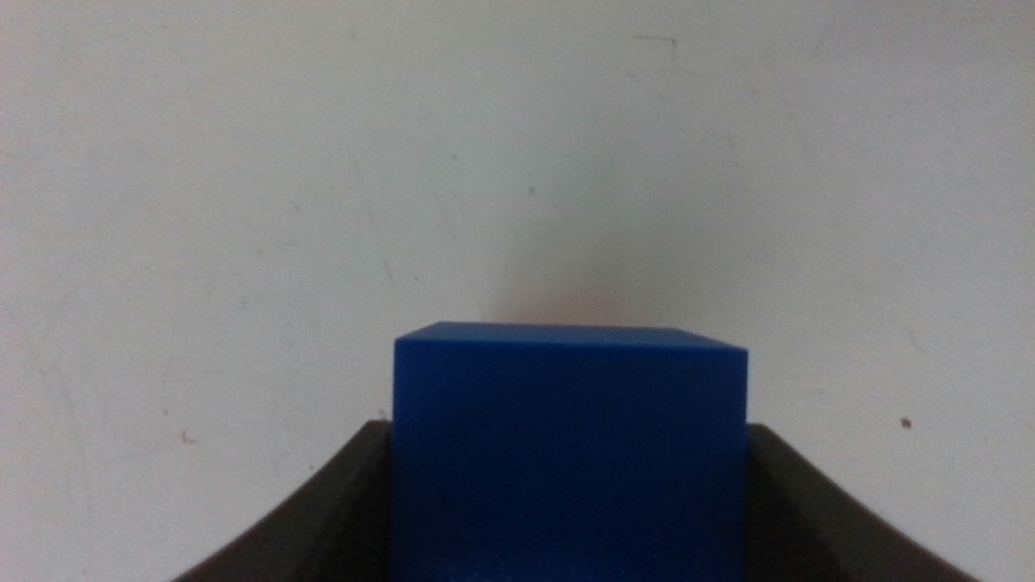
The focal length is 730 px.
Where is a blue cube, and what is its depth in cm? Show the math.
Position in the image: (570, 427)
Edges: (392, 452), (744, 452)
Apparent size = 744 - 392 = 352 px
Physical size: about 5.3 cm
Depth = focal length * physical size / apparent size = 730 * 5.3 / 352 = 11.0 cm
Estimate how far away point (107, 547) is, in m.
0.249
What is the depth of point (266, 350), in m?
0.255
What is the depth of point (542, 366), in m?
0.117
